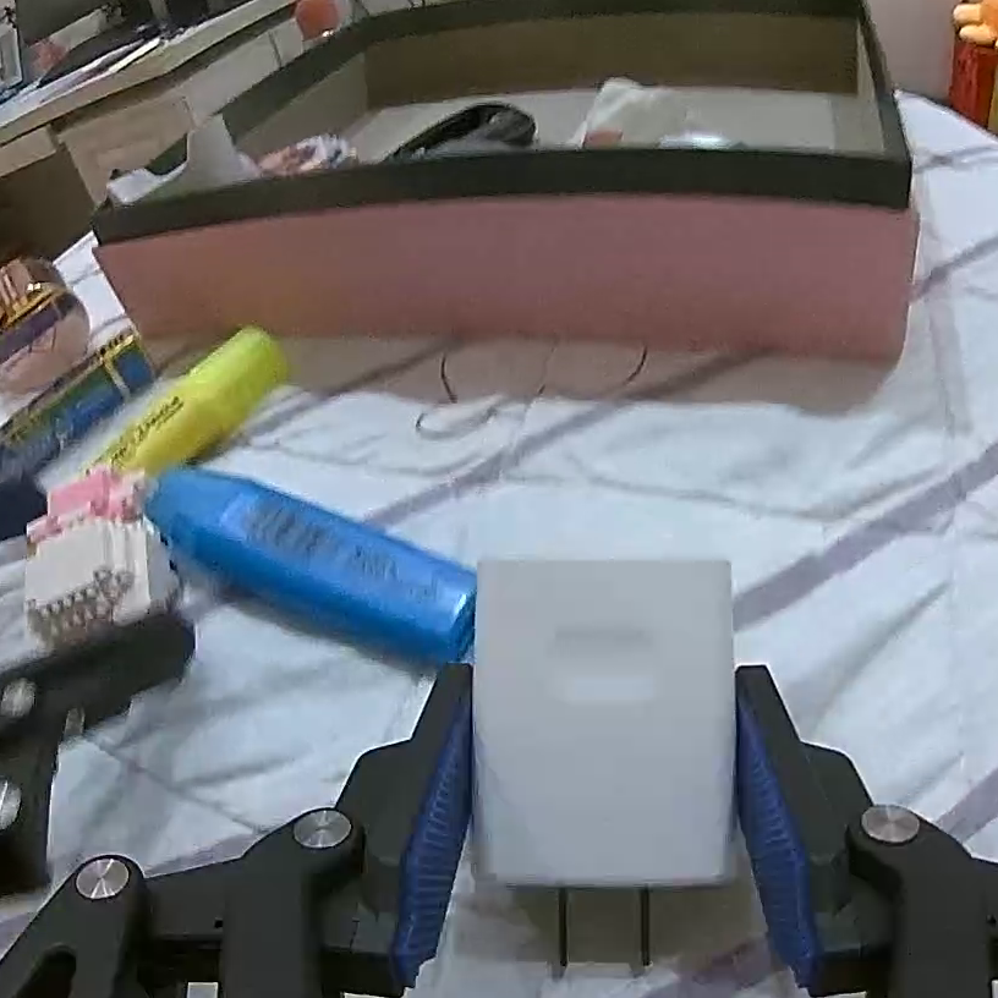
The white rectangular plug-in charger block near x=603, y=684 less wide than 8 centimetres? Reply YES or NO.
YES
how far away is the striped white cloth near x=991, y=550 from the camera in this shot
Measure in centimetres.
Its depth is about 14.3 centimetres.
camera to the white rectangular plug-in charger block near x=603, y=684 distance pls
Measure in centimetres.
About 10.4 centimetres from the camera.
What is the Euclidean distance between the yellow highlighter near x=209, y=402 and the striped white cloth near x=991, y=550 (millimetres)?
My estimate is 209 millimetres.
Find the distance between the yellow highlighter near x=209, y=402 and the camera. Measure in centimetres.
Somewhere near 20.1 centimetres.
